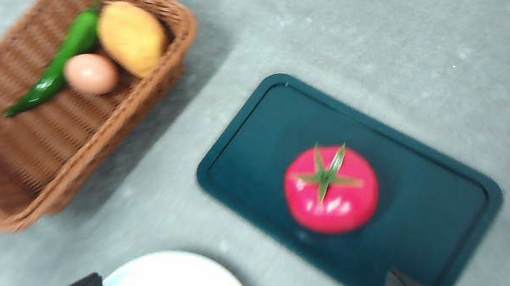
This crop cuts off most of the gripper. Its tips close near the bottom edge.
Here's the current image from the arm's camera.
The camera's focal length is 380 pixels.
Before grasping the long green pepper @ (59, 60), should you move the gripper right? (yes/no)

No.

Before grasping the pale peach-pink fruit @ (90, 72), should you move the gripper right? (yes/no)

No.

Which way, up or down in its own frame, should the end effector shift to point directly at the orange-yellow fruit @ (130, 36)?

Up.

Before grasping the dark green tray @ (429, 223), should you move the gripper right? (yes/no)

Yes.

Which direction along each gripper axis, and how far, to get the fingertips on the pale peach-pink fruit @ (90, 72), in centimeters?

Left: 16.2 centimeters / up: 4.2 centimeters / forward: 32.3 centimeters.

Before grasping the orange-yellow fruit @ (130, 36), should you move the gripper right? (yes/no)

No.

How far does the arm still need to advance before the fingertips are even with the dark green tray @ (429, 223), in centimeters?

Approx. 22.0 centimeters.

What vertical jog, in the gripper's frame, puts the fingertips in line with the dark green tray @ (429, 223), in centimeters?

Down: 8.5 centimeters.

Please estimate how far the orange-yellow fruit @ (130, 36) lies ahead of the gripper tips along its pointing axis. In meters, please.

0.316 meters.

